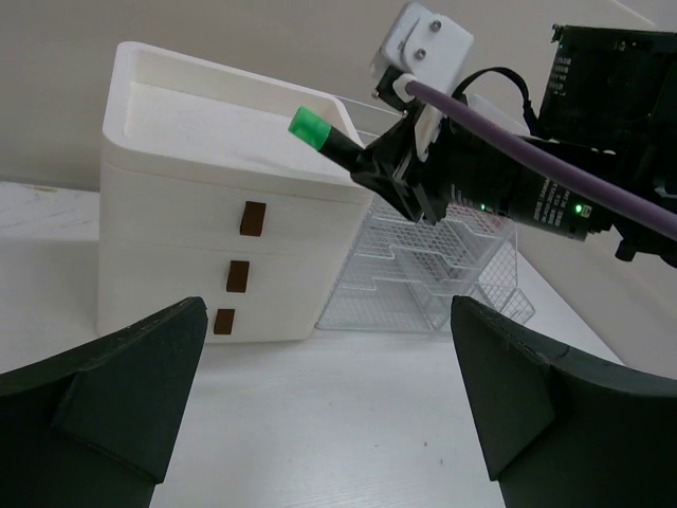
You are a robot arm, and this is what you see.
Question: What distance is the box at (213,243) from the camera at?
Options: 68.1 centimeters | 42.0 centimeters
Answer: 42.0 centimeters

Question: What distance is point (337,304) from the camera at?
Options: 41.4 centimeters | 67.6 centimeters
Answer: 67.6 centimeters

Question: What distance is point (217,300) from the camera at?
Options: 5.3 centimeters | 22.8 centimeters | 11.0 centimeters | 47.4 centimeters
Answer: 47.4 centimeters

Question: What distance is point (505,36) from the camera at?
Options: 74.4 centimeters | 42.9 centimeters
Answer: 74.4 centimeters

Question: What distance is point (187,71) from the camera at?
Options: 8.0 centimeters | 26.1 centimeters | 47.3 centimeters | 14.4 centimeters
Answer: 47.3 centimeters

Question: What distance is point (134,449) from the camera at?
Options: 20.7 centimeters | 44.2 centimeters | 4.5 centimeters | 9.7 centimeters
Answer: 9.7 centimeters

